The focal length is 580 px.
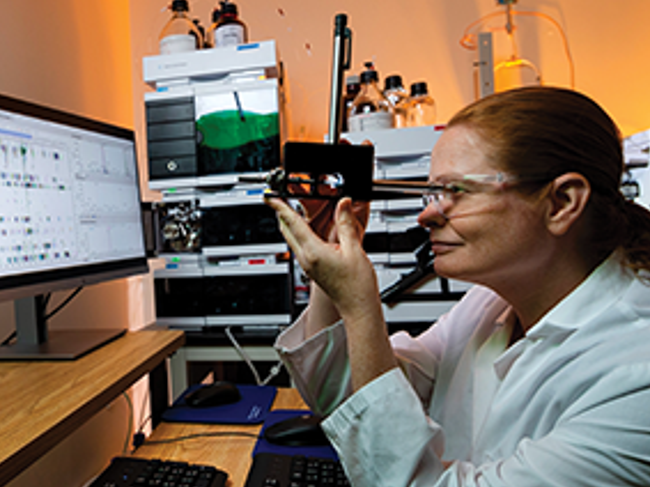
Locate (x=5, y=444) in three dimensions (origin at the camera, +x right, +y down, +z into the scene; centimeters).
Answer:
(-32, 20, 53)

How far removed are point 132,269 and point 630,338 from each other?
87cm

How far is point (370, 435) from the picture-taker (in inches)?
24.2

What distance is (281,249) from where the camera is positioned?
5.22 feet

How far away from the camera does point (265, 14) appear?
240 cm

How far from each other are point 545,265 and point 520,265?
3 cm

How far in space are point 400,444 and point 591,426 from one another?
17cm

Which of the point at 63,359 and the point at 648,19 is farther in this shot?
the point at 648,19

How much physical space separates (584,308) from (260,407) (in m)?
0.69

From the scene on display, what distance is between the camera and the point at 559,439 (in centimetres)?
59

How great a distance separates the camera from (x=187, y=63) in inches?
63.1

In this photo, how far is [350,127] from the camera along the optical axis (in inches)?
69.7

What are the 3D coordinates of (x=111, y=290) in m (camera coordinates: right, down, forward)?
(-0.78, 0.17, 1.98)

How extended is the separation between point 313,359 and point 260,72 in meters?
0.99

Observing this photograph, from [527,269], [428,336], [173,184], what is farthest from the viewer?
[173,184]

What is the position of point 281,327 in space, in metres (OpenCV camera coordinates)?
(-0.13, 0.23, 1.61)

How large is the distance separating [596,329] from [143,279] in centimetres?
189

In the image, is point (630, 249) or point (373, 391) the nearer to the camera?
point (373, 391)

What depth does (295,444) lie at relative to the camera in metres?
1.01

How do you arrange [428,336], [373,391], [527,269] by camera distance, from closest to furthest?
[373,391] < [527,269] < [428,336]

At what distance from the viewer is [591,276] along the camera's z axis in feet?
2.49

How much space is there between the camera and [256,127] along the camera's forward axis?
162 cm

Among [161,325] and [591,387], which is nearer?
[591,387]
